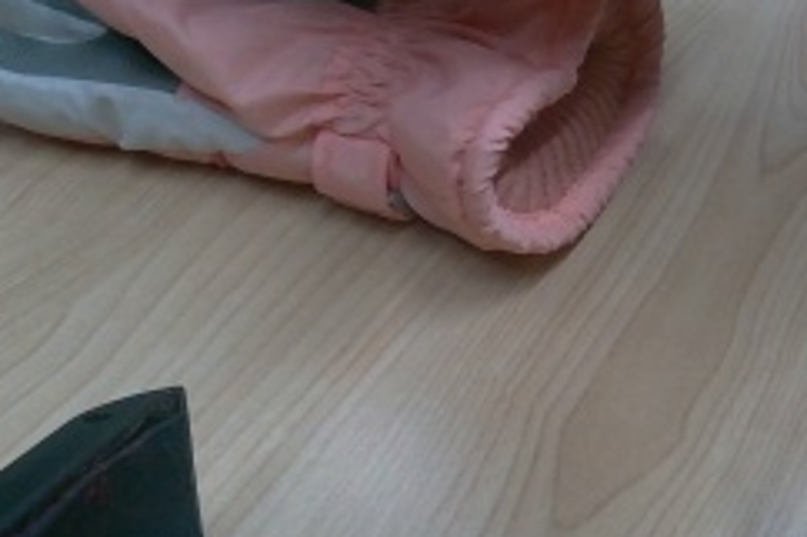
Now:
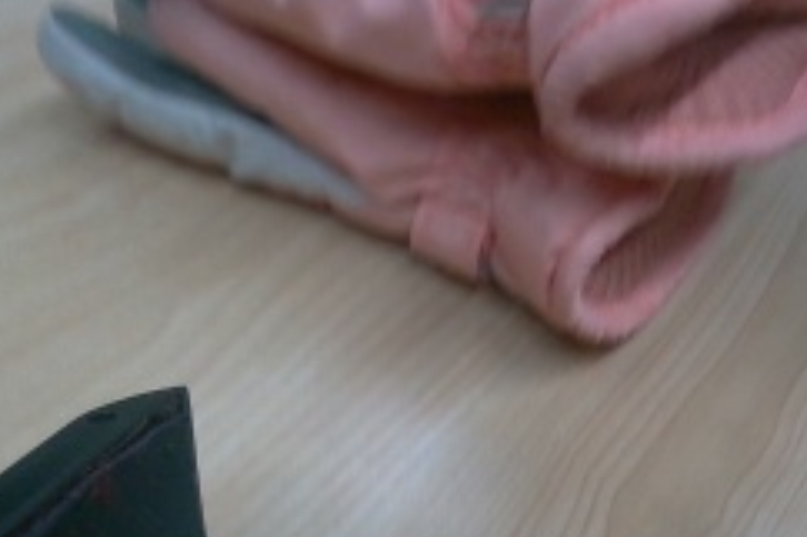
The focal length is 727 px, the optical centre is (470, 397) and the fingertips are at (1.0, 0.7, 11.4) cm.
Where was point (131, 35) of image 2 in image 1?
[0, 18]
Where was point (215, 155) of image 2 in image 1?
[97, 128]
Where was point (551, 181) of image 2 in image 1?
[449, 78]
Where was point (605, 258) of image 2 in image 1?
[516, 149]
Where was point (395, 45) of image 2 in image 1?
out of view
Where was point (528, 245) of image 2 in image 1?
[432, 156]
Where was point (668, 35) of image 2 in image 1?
out of view
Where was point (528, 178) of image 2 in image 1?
[424, 80]
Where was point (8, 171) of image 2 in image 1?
out of view
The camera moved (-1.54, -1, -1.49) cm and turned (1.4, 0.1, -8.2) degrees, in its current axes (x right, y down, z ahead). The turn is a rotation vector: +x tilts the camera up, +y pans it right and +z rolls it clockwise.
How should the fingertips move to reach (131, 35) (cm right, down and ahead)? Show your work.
Match in image 1: (0, 18)
Lens distortion: small
Without the rotation = (0, 18) rotated by (-1.4, -0.1, 8.2) degrees = (61, -22)
Disparity in x = 61 - 131 = -70 px
Pixels from centre = 61 - 470 = -409 px
Depth = (focal length * move right - pixels from centre * move ahead) / disparity = (727 * (-1.54) - (-409) * (-1.49)) / (-70) = (-1119.58 - 609.41) / (-70) = -1728.99 / (-70) = 24.7 cm
Right of the camera: about -11.6 cm
Down from the camera: about -12.5 cm
Offset = (right, down, depth) - fingertips = (-11.6, -12.5, 24.7) - (1.0, 0.7, 11.4) = (-12.6, -13.2, 13.3) cm
Between the fingers? no
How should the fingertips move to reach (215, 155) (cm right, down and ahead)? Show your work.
Match in image 1: (97, 128)
Lens distortion: small
Without the rotation = (97, 128) rotated by (-1.4, -0.1, 8.2) degrees = (140, 98)
Disparity in x = 140 - 215 = -75 px
Pixels from centre = 140 - 470 = -330 px
Depth = (focal length * move right - pixels from centre * move ahead) / disparity = (727 * (-1.54) - (-330) * (-1.49)) / (-75) = (-1119.58 - 491.7) / (-75) = -1611.28 / (-75) = 21.5 cm
Right of the camera = (x - centre x) * depth / focal length = (215 - 470) * 21.5 / 727 = -7.5 cm
Down from the camera = (y - centre y) * depth / focal length = (155 - 397) * 21.5 / 727 = -7.2 cm
Offset = (right, down, depth) - fingertips = (-7.5, -7.2, 21.5) - (1.0, 0.7, 11.4) = (-8.5, -7.9, 10.1) cm
Between the fingers? no
